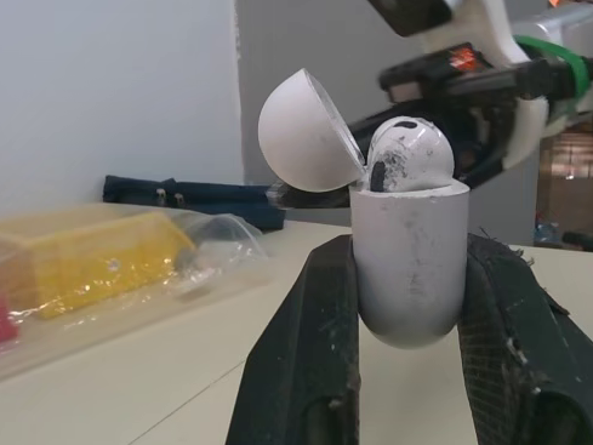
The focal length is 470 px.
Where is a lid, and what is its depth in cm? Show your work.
Position in the image: (308, 147)
Edge pixels: (275, 90), (333, 189)
Span in the image = √((333 - 275)² + (189 - 90)²) = 115 px
Actual span ≈ 2.2 cm
Distance = focal length × actual span / span in the image = 470 × 2.2 / 115 = 9.0 cm
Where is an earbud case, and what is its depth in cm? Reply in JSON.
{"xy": [408, 269], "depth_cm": 7.8}
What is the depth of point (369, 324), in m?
0.084
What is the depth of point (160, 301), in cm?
43.2
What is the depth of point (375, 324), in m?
0.083
